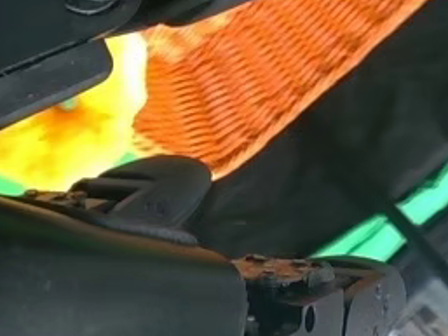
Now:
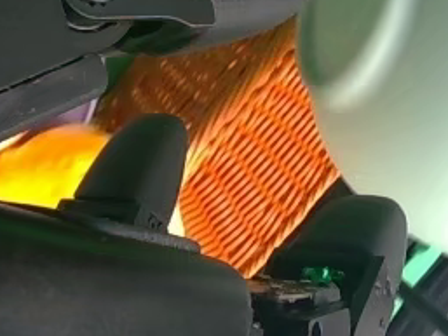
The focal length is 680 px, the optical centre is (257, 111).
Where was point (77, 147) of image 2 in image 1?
out of view
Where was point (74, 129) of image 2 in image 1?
out of view
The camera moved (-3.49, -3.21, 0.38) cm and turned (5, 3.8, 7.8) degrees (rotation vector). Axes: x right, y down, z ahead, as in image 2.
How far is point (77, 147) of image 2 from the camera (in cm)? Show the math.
Same point in image 1: out of view, so can't triangulate
Estimated depth ~ 32.0 cm
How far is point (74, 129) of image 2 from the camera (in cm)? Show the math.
Same point in image 1: out of view, so can't triangulate
Estimated depth ~ 33.0 cm
